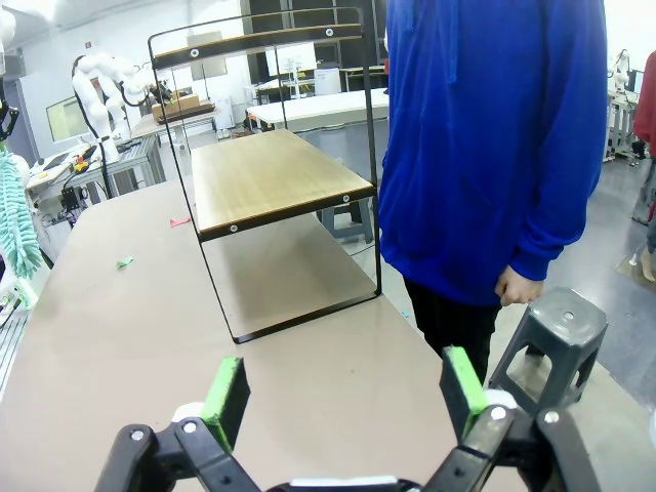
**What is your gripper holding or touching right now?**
Nothing; it's open and empty.

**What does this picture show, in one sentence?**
It shows a wood-and-metal rack on a beige table in a robotics workspace, with a person in a blue hoodie standing next to it.

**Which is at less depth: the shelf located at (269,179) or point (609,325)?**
the shelf located at (269,179)

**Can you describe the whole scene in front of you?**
A two-tier rack with wooden boards and a dark metal frame stands on a beige table, and a person in a blue hoodie stands beside it near a grey stool. A fluffy teal duster is at the left edge, and white robot arms and worktables are in the room behind. Your two gripper fingers, with green pads, are at the bottom of the view.

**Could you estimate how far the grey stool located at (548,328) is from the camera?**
around 0.932m

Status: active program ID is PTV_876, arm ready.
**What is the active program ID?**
The active program ID is PTV_876.

